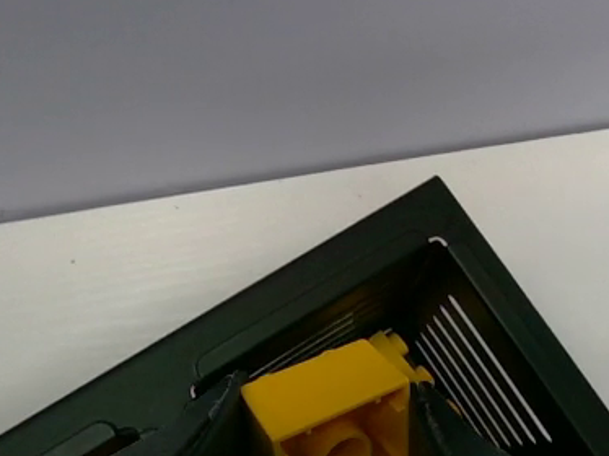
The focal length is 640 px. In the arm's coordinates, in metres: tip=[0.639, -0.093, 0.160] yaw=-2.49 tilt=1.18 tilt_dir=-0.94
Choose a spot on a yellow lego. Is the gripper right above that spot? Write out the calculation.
Yellow lego: at (324, 455)
Where the gripper would land: (329, 390)
Offset right in the picture ≈ -0.001 m
Offset up in the picture ≈ -0.016 m
Picture right, in the arm's axes = (cos(yaw), sin(yaw)) = (cos(-2.49), sin(-2.49)) = (-0.795, -0.606)
Picture up, in the arm's axes = (-sin(yaw), cos(yaw)) = (0.606, -0.795)
Move = offset right × picture right + offset up × picture up = -0.001 × (-0.795, -0.606) + (-0.016) × (0.606, -0.795) = (-0.009, 0.013) m
New position = tip + move = (0.639, -0.093) + (-0.009, 0.013) = (0.630, -0.080) m
Distance to move = √((-0.009)² + 0.013²) = 0.016 m
Lined up (within 0.02 m)? 0.016 < 0.02, so yes
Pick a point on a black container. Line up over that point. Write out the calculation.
Black container: at (292, 287)
Where the gripper would land: (329, 390)
Offset right in the picture ≈ -0.010 m
Offset up in the picture ≈ 0.028 m
Picture right, in the arm's axes = (cos(yaw), sin(yaw)) = (cos(-2.49), sin(-2.49)) = (-0.795, -0.606)
Picture up, in the arm's axes = (-sin(yaw), cos(yaw)) = (0.606, -0.795)
Move = offset right × picture right + offset up × picture up = -0.010 × (-0.795, -0.606) + 0.028 × (0.606, -0.795) = (0.025, -0.016) m
New position = tip + move = (0.639, -0.093) + (0.025, -0.016) = (0.664, -0.109) m
Distance to move = √(0.025² + (-0.016)²) = 0.030 m
Lined up before moving (within 0.02 m)? 0.030 ≥ 0.02, so no
